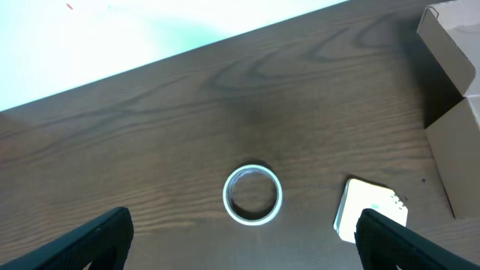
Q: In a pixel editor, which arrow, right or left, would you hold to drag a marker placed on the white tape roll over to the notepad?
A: Right.
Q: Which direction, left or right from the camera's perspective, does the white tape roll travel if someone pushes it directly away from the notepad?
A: Left.
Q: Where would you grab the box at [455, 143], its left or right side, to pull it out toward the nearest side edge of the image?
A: Right.
